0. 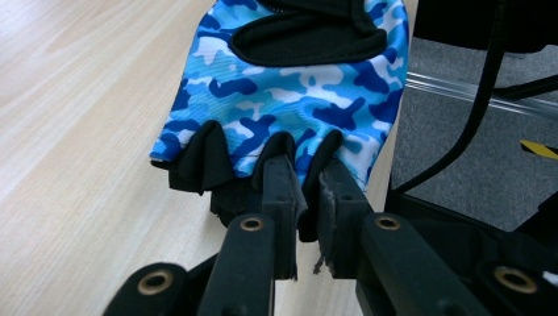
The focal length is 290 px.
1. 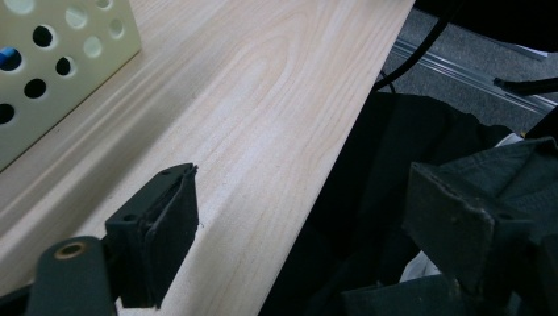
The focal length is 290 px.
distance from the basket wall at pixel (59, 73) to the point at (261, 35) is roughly 108 millimetres
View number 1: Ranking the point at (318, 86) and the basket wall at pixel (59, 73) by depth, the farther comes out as the point at (318, 86).
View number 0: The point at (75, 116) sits 179 millimetres from the camera.
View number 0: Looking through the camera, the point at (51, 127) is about 175 millimetres away.
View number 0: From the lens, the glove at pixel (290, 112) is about 97 millimetres away.
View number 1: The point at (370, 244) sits 236 millimetres from the camera.
